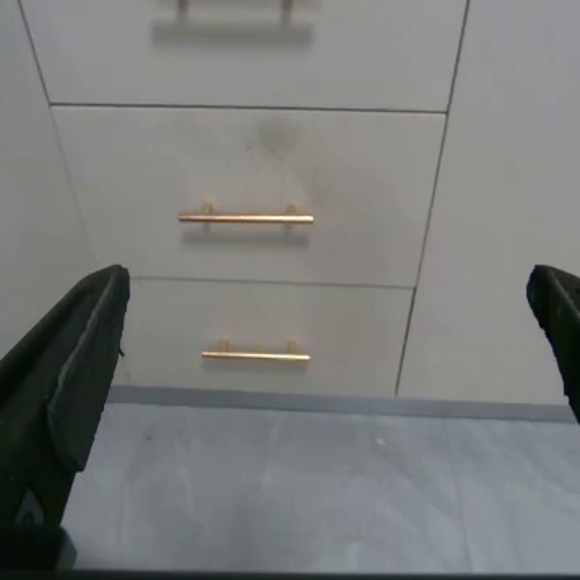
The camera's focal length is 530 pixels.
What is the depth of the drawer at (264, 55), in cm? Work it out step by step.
Physical size ≈ 38.9 cm
Endpoints: (38, 55), (455, 55)
Size in the image = 455 - 38 = 417 px
Distance from the camera = focal length × physical size / size in the image = 530 × 38.9 / 417 = 49.4 cm
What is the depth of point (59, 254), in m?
0.660
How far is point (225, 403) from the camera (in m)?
0.883
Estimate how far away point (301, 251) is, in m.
0.621
